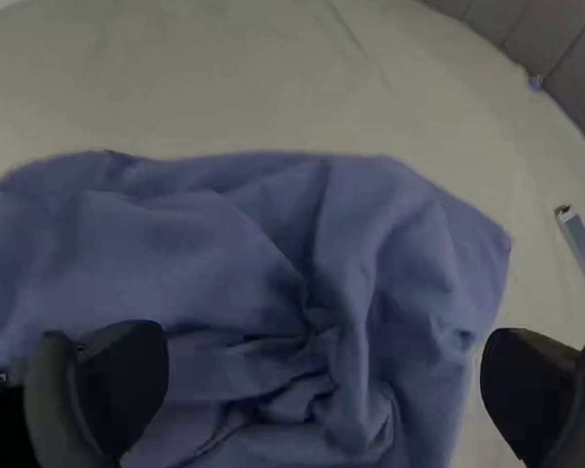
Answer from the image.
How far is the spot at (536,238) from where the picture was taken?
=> 0.249 m
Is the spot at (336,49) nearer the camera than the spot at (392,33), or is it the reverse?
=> the spot at (336,49)
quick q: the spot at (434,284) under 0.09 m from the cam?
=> no
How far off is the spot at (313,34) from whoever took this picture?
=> 0.352 m
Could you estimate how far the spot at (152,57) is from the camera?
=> 0.262 m
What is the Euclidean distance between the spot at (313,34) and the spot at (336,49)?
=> 0.048 m
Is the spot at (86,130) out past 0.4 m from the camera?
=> no
